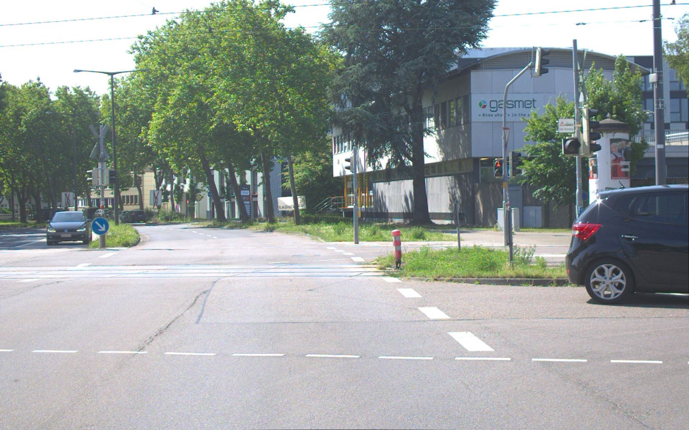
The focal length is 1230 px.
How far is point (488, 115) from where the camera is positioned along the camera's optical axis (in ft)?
218

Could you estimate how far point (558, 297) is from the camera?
1752 cm

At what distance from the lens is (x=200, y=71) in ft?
245

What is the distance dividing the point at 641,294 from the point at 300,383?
776 cm

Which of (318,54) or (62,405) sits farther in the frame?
(318,54)

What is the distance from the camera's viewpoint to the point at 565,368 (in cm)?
1088

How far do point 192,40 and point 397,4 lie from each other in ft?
51.7

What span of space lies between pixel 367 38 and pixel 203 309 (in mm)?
50102

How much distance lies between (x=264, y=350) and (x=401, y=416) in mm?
3678

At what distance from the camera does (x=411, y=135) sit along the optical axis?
2552 inches

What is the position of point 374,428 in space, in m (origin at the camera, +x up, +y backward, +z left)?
(-1.41, -8.02, -0.21)

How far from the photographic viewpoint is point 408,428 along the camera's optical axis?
8070 millimetres

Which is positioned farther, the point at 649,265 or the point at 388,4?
the point at 388,4

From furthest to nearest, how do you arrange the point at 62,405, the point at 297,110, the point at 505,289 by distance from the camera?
the point at 297,110 → the point at 505,289 → the point at 62,405

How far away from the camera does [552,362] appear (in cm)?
1116

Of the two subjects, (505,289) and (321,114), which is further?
(321,114)

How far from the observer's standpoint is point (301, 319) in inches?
597

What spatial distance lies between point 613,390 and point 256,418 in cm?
297

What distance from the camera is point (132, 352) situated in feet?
39.8

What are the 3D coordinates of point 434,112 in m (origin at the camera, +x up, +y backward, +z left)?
(5.24, -65.99, -4.96)

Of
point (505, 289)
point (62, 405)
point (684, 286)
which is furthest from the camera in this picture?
point (505, 289)

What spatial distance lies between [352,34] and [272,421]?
59934 millimetres

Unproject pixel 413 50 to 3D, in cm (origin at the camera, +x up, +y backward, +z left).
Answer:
(860, -6632, -384)
